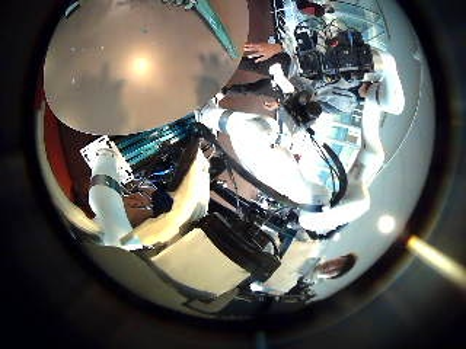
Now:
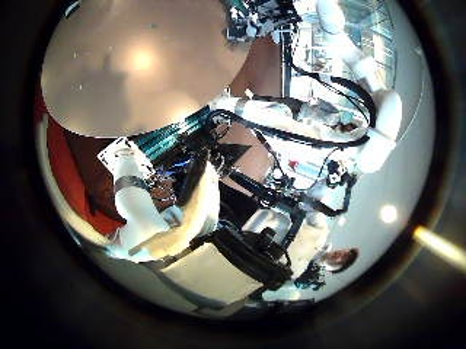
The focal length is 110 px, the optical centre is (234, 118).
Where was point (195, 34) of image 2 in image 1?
[186, 42]
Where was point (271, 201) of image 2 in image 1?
[258, 218]
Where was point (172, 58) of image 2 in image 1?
[160, 63]
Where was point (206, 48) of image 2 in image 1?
[195, 57]
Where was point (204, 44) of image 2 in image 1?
[194, 53]
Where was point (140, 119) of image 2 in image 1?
[122, 120]
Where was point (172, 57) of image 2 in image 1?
[160, 62]
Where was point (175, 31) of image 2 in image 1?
[166, 37]
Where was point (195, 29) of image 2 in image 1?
[187, 38]
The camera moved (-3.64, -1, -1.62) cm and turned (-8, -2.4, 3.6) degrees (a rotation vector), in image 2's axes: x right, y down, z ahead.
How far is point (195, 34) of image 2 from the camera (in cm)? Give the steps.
Match in image 1: (186, 42)
Lens distortion: too large to triangulate
Estimated depth ≈ 26.6 cm
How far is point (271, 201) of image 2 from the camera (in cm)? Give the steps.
Match in image 1: (258, 218)
Lens distortion: too large to triangulate
Estimated depth ≈ 53.1 cm
